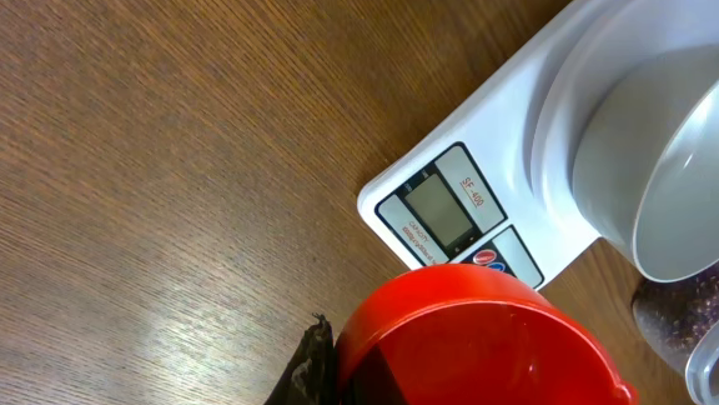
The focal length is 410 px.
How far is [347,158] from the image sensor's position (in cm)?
20.6

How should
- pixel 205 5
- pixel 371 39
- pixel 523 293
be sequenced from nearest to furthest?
pixel 523 293
pixel 205 5
pixel 371 39

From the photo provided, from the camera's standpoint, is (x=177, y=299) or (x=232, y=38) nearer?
(x=232, y=38)

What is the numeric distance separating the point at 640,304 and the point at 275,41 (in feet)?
1.322

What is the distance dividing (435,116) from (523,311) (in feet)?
0.462

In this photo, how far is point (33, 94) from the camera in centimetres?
14.3

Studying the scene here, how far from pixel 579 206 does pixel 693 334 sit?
22.1cm

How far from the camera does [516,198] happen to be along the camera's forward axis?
0.766ft

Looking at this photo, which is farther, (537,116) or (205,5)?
(537,116)

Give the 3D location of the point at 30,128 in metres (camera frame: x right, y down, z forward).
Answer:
(-0.124, -0.028, 0.147)

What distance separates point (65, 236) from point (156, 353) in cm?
7.9

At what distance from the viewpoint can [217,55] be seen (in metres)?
0.163

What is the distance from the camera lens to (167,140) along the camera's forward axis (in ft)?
0.553

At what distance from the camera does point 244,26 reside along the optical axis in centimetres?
16.2

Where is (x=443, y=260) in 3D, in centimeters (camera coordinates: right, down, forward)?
(5.0, 3.4, 24.1)

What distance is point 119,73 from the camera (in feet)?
0.497

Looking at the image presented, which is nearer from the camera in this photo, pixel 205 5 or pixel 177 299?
pixel 205 5

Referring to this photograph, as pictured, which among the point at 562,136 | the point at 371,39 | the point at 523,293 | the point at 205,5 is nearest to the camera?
the point at 523,293

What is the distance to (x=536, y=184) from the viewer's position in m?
0.223

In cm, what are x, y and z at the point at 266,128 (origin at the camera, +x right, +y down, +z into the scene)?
(-4.2, -3.4, 18.3)

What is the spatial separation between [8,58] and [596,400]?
0.206 meters

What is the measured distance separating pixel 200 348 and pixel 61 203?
0.341 feet

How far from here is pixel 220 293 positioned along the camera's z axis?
20.9cm
